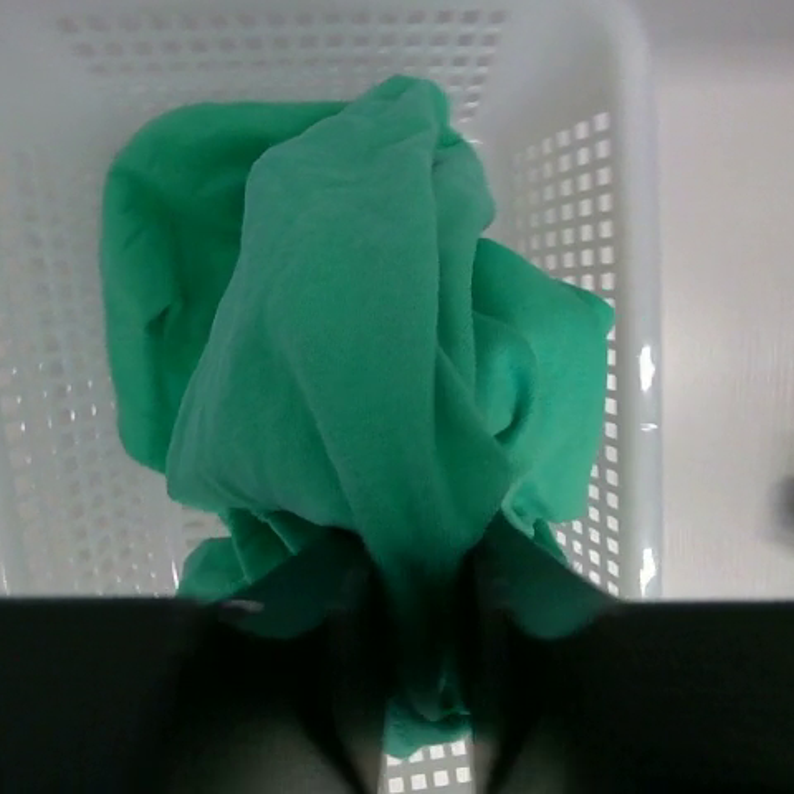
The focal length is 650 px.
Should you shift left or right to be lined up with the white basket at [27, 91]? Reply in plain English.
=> To bring the tool in line with the white basket at [27, 91], nudge it left.
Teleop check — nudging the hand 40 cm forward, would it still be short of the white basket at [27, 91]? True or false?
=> false
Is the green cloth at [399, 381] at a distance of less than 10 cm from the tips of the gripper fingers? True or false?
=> true
